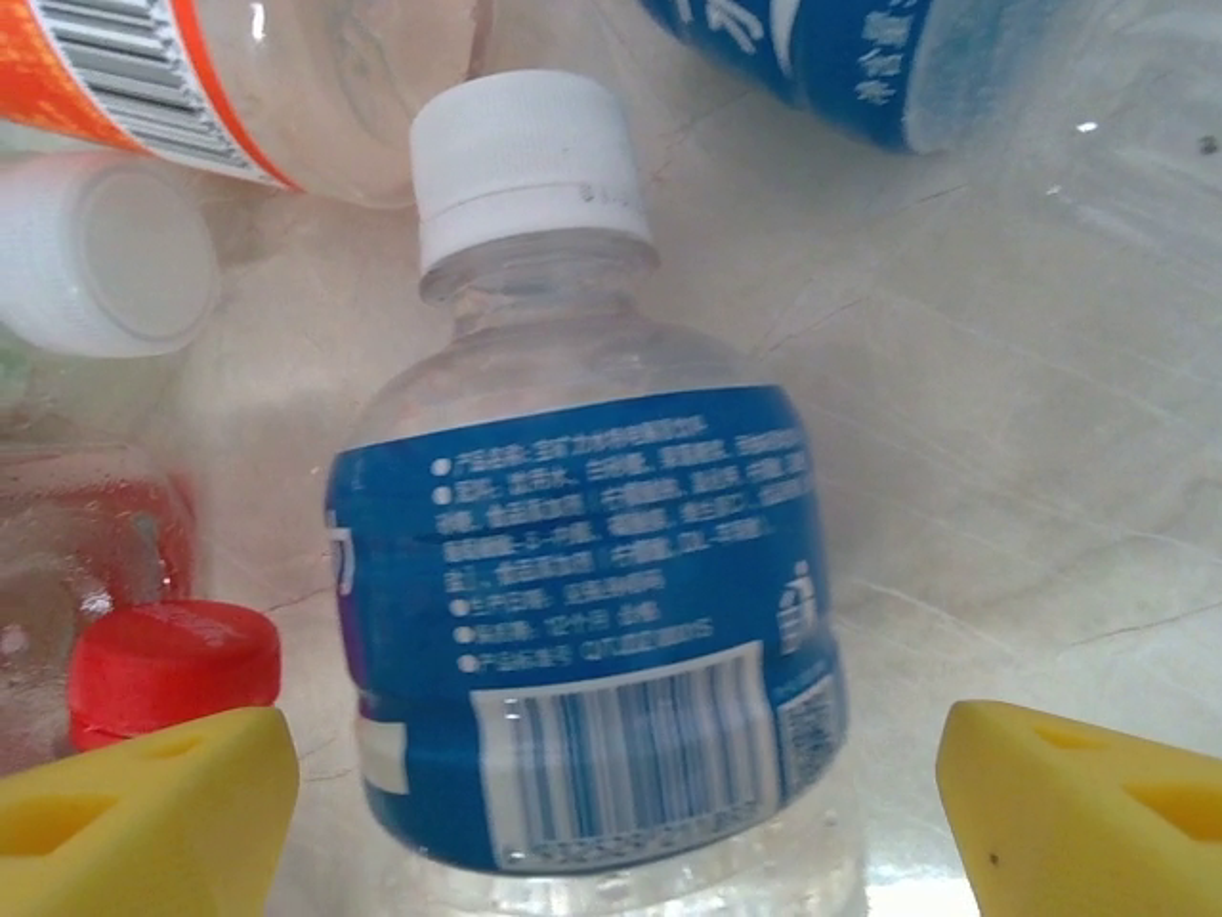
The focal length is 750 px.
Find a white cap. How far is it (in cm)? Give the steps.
Location: (107, 256)
Opposite edges: (109, 151), (109, 356)
Size in the image = 356 - 151 = 205 px
Actual size ~ 3.1 cm
Depth = focal length * actual size / size in the image = 750 * 3.1 / 205 = 11.3 cm
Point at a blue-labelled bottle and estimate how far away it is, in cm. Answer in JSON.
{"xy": [575, 514], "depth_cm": 7.7}
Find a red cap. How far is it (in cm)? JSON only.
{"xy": [167, 663], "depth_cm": 10.9}
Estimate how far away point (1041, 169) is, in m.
0.117
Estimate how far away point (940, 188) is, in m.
0.120
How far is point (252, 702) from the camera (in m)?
0.116
